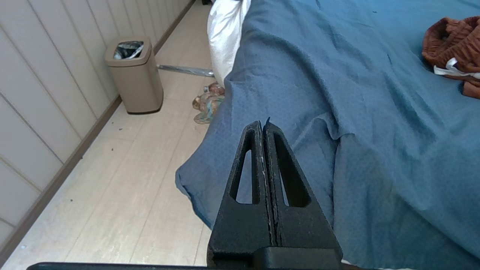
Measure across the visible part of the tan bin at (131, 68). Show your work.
Physical size ≈ 34.0 cm
Opposite edges: (124, 37), (143, 113)
Size in pixels = √((143 − 124)² + (113 − 37)²) = 78 px
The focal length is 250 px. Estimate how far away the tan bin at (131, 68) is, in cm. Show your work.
Depth = focal length × physical size ÷ size in pixels = 250 × 34.0 ÷ 78 = 109.0 cm
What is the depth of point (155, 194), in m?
0.894
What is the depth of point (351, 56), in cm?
44.9
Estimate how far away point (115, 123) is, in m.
1.113
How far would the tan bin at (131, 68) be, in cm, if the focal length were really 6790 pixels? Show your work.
Depth = focal length × physical size ÷ size in pixels = 6790 × 34.0 ÷ 78 = 2959.7 cm
